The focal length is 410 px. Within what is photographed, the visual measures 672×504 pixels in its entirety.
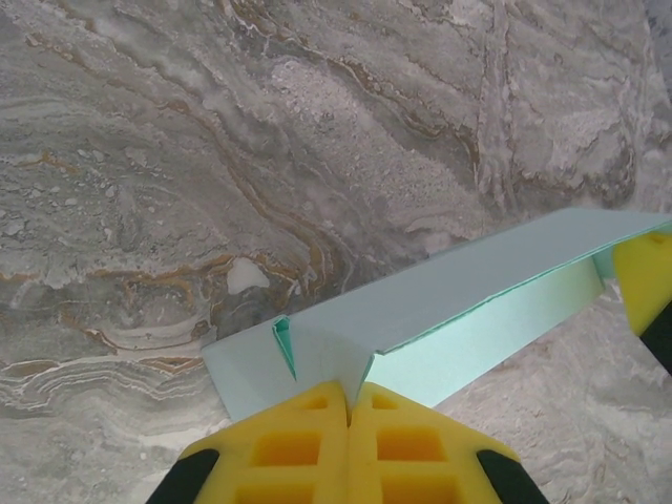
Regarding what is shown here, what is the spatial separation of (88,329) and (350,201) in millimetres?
149

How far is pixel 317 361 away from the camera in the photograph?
0.349ft

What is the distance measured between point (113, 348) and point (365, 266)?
13.7 cm

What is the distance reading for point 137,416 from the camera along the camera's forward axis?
0.175 meters

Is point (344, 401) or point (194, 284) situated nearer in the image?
point (344, 401)

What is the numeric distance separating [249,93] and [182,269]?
103 millimetres

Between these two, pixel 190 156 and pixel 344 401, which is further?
pixel 190 156

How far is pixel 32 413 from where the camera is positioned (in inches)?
6.21

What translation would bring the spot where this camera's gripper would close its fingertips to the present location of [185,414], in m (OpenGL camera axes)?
(-0.071, -0.038, -0.091)

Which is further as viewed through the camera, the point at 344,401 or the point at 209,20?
the point at 209,20

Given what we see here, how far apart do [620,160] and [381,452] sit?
1.547ft

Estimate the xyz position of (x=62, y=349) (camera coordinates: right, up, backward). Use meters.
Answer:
(-0.113, -0.039, -0.166)

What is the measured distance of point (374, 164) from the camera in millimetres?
261

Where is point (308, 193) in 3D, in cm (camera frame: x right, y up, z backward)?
(-1.9, 3.3, -23.4)

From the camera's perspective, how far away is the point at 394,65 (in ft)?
0.932

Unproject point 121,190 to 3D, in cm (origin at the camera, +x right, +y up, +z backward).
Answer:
(-10.0, 2.8, -18.6)

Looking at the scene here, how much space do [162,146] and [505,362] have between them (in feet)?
0.851

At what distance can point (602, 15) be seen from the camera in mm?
458

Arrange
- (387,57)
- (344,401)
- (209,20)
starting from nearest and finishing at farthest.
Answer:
(344,401) < (209,20) < (387,57)

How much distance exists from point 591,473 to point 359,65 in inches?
13.89

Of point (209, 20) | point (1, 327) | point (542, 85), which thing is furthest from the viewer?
point (542, 85)

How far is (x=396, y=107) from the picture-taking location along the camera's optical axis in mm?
278

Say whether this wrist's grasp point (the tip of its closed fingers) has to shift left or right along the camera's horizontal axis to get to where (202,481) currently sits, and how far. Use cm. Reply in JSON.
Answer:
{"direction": "left", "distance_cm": 2.0}

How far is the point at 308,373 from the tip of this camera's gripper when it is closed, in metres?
0.022

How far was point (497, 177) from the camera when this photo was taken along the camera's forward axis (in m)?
0.320

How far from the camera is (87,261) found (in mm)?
175

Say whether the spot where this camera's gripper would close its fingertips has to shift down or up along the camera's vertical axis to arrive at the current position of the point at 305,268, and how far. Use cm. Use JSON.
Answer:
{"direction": "up", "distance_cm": 2.6}
